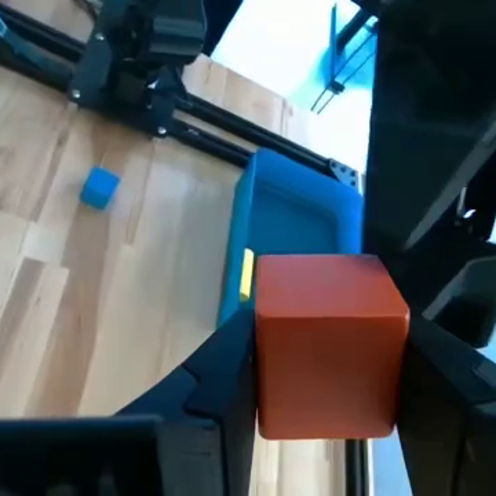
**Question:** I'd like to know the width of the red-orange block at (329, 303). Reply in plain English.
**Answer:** Width-wise, the red-orange block at (329, 303) comes in at 1.1 inches.

